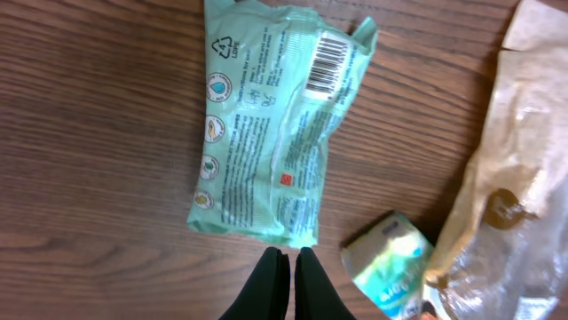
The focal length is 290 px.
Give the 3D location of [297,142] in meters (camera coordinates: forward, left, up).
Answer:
(0.144, -0.006, 0.009)

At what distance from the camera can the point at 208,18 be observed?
0.13m

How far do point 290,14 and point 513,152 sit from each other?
14.1cm

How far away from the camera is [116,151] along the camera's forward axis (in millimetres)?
163

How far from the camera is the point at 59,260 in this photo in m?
0.19

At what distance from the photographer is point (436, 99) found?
0.552 ft

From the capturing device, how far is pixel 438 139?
0.18 m

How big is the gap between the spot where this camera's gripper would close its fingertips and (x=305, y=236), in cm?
6.6

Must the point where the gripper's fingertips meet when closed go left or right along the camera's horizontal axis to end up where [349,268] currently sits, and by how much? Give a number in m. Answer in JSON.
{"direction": "right", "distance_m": 0.044}

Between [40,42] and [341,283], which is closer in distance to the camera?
[40,42]

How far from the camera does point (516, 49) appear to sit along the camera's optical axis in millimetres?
153

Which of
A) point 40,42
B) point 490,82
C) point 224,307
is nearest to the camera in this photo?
point 40,42

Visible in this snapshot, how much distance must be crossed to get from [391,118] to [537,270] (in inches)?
5.36

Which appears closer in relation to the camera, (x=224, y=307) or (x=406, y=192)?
(x=406, y=192)

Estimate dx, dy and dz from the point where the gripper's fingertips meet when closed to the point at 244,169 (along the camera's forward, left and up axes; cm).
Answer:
(4.8, 1.9, 2.9)

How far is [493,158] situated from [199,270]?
0.20 metres

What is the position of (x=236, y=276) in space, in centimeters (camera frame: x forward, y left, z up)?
(21.2, 3.6, -8.5)

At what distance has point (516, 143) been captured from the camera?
6.14 inches

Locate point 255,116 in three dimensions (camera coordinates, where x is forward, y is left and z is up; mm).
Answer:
(134, 14, 20)

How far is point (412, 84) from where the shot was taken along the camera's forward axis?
163 millimetres

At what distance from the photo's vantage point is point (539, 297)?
0.19 metres

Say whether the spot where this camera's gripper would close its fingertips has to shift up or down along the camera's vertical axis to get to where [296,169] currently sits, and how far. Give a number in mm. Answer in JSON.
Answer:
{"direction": "up", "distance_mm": 29}

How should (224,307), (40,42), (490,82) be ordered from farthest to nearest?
1. (224,307)
2. (490,82)
3. (40,42)

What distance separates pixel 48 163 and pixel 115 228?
0.05 meters

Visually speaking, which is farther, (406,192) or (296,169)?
(406,192)

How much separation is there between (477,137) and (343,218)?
0.10 m

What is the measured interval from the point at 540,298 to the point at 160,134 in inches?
10.30
